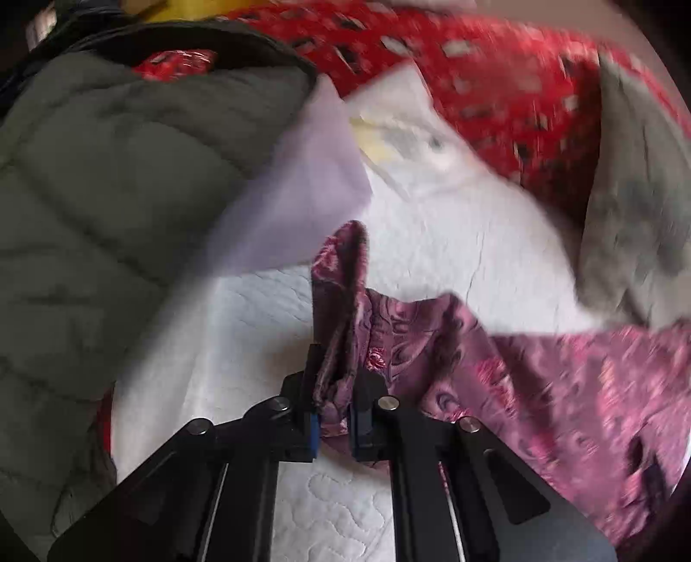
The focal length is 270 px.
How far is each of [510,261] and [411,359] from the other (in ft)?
0.422

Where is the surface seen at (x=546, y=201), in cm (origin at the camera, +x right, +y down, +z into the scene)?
(29.9, -11.7, 27.5)

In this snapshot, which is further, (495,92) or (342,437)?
(495,92)

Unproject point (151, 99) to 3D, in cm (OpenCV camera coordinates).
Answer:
(-9.3, -9.3, 8.5)

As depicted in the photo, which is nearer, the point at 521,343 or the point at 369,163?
the point at 521,343

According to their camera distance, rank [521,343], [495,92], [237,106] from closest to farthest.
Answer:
[237,106], [521,343], [495,92]

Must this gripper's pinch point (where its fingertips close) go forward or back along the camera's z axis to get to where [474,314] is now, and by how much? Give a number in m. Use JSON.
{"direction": "forward", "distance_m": 0.030}

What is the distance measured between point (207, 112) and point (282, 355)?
0.137 metres

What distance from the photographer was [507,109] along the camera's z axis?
219mm

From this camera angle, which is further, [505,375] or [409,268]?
[409,268]

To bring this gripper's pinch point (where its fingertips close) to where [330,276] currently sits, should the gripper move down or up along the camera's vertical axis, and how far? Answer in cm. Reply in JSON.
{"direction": "up", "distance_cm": 3.8}

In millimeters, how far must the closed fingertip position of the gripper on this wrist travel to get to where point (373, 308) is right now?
38

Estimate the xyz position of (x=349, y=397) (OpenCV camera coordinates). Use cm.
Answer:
(0.4, 3.8, 8.2)

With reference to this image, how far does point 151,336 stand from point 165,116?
135mm

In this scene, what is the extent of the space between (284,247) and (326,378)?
11.6cm

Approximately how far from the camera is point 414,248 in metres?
0.186

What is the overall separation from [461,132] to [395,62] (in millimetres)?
121

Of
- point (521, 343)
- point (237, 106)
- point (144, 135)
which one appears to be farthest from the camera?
point (521, 343)

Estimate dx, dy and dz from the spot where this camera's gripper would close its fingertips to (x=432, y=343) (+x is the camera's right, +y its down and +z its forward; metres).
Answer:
(0.056, 0.000, 0.015)

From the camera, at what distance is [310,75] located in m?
0.154

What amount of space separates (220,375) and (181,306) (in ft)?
0.189

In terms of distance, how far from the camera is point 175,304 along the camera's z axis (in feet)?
0.517

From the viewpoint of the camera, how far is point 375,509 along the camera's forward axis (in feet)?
0.327

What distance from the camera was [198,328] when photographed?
149 mm

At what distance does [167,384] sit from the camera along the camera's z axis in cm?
12.9

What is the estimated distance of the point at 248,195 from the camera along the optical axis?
19.5 centimetres

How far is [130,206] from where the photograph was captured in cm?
7.9
